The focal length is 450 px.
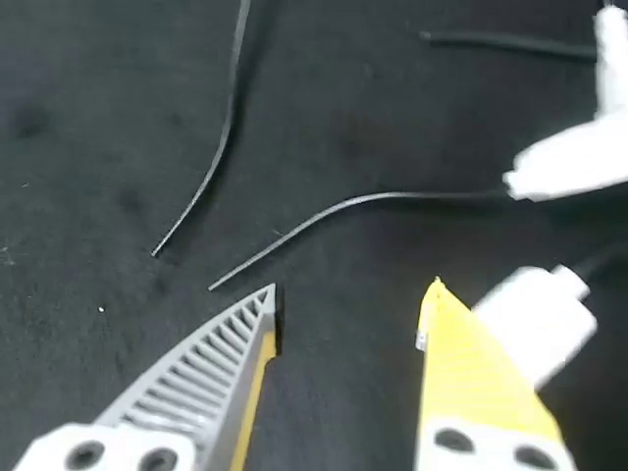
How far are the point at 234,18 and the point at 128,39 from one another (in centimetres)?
5.1

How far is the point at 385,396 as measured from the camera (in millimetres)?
184

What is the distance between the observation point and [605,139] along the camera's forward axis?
0.510 ft

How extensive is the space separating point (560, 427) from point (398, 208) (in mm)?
106

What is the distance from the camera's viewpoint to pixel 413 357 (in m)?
0.18

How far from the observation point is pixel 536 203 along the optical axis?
0.18 m

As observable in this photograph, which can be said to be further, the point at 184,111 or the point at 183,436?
the point at 184,111

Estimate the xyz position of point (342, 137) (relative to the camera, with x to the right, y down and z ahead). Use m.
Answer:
(0.017, -0.040, 0.193)

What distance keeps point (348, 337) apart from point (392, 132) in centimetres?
8.8

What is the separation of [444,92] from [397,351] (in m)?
0.11

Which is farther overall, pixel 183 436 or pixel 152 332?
pixel 152 332

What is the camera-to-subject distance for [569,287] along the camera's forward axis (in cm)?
16.4

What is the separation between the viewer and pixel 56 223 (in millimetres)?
210

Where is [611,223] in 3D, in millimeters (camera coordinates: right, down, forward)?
(121, -3, 176)

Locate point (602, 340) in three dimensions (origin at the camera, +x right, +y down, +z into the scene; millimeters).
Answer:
(116, 43, 174)

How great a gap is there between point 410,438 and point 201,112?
0.17 metres

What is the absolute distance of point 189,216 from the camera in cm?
20.1

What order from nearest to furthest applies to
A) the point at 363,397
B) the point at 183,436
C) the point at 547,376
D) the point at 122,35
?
the point at 183,436
the point at 547,376
the point at 363,397
the point at 122,35

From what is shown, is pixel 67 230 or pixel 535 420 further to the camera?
pixel 67 230

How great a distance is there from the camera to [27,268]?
0.21m

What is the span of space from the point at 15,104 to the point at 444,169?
203mm

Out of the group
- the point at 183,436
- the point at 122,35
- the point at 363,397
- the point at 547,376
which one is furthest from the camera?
the point at 122,35

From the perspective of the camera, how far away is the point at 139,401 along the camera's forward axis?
8.6 centimetres
